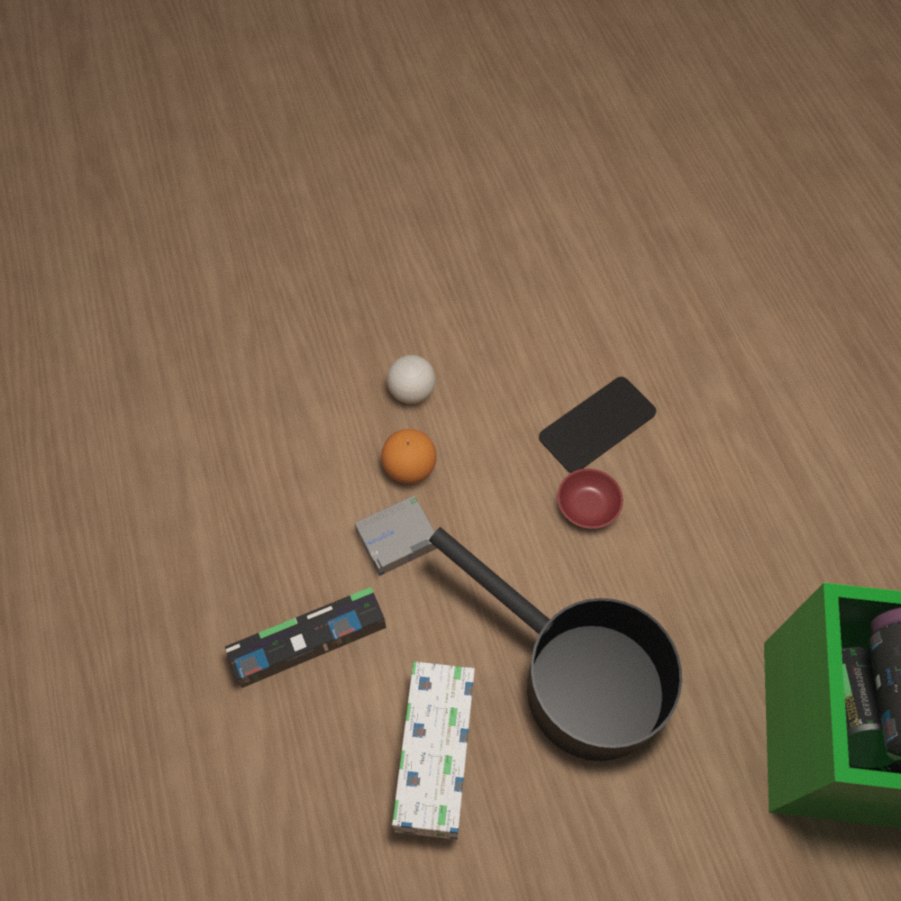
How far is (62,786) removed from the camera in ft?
3.79

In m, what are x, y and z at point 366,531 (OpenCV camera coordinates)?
(-0.107, 0.103, 1.271)

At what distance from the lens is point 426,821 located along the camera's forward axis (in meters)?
1.07

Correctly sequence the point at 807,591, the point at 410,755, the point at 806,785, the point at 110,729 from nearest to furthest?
1. the point at 806,785
2. the point at 410,755
3. the point at 110,729
4. the point at 807,591

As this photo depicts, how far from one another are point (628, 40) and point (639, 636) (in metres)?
1.06

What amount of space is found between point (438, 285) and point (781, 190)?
0.57 m

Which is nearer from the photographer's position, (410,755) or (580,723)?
(410,755)

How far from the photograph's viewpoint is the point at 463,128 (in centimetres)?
162.5

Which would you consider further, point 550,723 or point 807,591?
point 807,591

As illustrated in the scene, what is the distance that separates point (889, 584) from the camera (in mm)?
1271

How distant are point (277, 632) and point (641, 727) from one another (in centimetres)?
44.8

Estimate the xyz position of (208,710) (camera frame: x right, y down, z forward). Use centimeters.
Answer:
(-28.9, 31.1, 119.5)

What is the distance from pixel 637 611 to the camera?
1.16m

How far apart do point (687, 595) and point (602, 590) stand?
108mm

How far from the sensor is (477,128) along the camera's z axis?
5.333ft

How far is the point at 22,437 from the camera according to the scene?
1.36m

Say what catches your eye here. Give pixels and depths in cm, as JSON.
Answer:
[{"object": "phone", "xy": [596, 424], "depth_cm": 136.5}, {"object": "ball", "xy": [411, 379], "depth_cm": 133.5}]

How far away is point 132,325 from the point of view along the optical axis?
144.7 cm
